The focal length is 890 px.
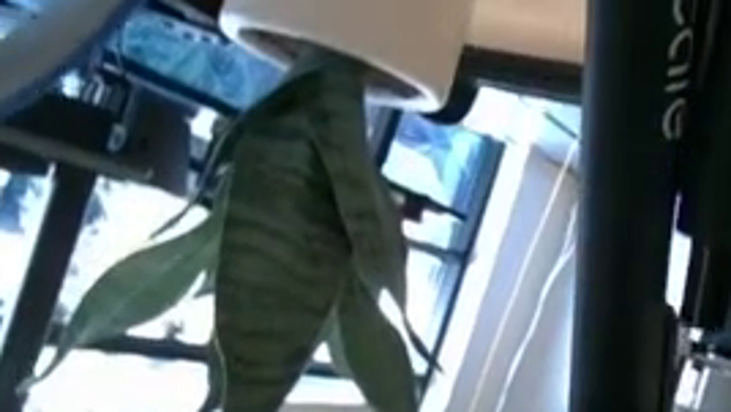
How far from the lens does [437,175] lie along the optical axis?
4999mm

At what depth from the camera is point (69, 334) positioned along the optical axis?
395 millimetres

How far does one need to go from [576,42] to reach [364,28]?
0.19 metres

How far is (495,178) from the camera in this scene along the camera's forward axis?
4.99 m

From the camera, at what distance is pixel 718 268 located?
87 millimetres

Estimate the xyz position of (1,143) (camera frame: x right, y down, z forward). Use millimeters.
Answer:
(-374, -60, 1023)

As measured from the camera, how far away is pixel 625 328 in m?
0.09

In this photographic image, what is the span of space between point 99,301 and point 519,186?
4.61 m

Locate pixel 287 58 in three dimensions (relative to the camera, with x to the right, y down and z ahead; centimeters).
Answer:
(-3.0, -6.0, 39.4)

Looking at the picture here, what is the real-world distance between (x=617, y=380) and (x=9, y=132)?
0.99 metres

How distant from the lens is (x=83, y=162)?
1.09 metres

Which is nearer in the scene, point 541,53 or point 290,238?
point 290,238

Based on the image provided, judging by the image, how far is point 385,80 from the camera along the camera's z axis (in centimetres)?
39.7

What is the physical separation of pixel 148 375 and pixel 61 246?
2.75 meters

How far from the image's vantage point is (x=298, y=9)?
352mm

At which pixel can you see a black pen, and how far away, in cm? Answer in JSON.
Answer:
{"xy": [620, 236], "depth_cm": 8.8}
